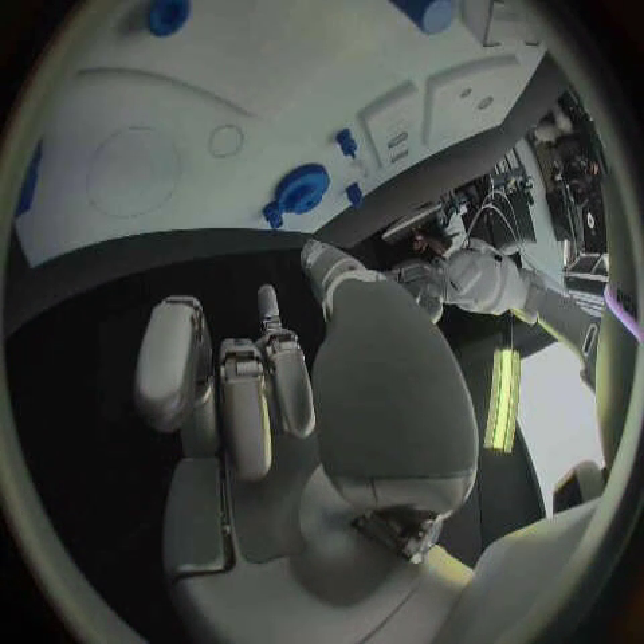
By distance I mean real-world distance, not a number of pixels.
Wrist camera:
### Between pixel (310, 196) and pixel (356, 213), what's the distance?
0.222 metres

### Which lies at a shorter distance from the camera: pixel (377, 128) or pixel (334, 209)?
pixel (377, 128)

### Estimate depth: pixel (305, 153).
0.134 metres

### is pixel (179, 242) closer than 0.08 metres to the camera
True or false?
false

